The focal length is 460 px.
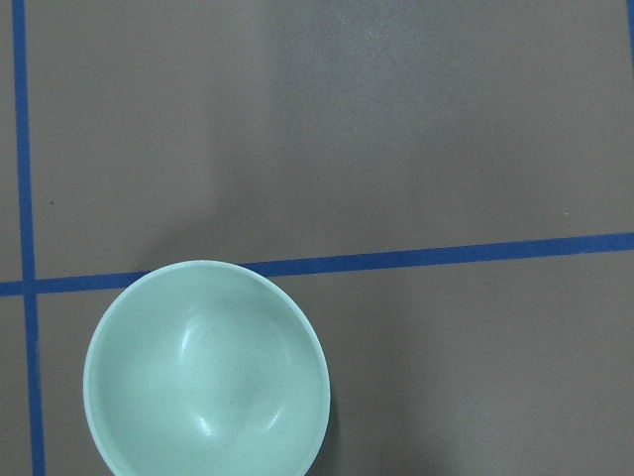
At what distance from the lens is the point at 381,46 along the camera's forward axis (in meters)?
0.29

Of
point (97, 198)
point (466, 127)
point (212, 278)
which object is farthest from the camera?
point (97, 198)

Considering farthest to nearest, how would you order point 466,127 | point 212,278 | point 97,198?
1. point 97,198
2. point 466,127
3. point 212,278

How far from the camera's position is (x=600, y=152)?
0.882ft

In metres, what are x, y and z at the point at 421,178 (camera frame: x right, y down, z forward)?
(0.065, -0.036, 0.283)

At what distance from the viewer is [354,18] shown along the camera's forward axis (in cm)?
29.1

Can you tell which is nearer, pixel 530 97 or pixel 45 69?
pixel 530 97

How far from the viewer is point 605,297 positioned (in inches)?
10.51

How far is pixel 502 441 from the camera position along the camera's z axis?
27.3 centimetres

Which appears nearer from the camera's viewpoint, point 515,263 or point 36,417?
point 515,263

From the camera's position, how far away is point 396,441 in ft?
0.92

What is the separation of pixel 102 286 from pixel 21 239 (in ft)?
0.23

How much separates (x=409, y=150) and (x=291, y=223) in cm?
8.7

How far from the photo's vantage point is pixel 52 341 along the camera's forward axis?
1.033 feet

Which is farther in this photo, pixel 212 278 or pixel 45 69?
pixel 45 69

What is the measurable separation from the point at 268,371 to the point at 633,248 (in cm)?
22.9

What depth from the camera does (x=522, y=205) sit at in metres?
0.27

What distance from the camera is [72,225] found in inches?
12.39

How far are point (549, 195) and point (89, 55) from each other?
1.036ft

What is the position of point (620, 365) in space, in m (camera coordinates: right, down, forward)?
(0.177, 0.075, 0.265)

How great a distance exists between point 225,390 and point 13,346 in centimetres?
15.8

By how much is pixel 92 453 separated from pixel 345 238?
22.6cm

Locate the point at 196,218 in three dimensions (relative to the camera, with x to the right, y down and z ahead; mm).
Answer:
(-80, -12, 302)
